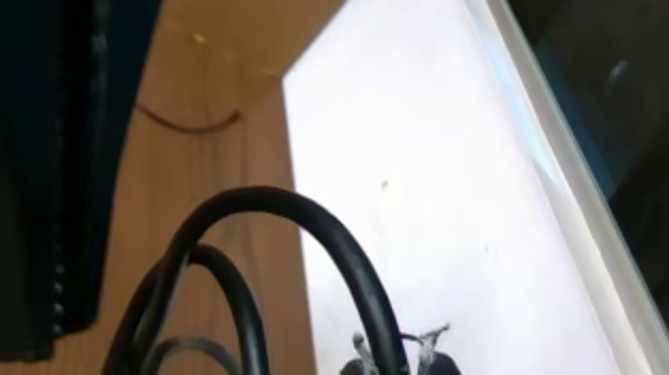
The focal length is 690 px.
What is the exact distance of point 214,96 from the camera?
998 millimetres

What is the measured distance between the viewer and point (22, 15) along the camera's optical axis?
11.3cm

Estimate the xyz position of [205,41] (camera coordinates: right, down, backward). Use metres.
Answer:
(-0.191, -0.221, -1.057)

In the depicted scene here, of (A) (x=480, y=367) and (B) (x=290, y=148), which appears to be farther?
(B) (x=290, y=148)

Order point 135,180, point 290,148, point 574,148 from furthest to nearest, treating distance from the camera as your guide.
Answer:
point 290,148 → point 135,180 → point 574,148

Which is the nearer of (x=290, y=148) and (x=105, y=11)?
(x=105, y=11)

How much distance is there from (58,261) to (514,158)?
0.560 meters

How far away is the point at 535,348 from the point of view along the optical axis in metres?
0.560

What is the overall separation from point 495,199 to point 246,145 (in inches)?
16.78

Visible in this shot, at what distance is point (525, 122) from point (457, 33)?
173 mm

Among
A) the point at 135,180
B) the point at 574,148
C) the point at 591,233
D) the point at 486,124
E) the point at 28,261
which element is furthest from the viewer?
the point at 135,180

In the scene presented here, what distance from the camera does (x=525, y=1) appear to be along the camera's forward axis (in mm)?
808

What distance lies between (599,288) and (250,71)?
0.695m

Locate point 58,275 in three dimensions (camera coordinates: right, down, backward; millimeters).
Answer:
(-52, 17, -136)

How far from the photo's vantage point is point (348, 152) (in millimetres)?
895

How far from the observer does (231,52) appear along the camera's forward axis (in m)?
1.078

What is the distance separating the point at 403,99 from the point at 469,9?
0.428 feet

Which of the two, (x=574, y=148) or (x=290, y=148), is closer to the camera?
(x=574, y=148)

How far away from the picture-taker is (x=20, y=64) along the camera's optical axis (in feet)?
0.374

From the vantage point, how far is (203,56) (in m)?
1.040

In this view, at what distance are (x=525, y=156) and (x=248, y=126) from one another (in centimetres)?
47.5

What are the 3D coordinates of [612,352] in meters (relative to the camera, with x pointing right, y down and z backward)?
(0.209, 0.124, -0.505)

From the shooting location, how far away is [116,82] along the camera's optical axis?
13.7 cm
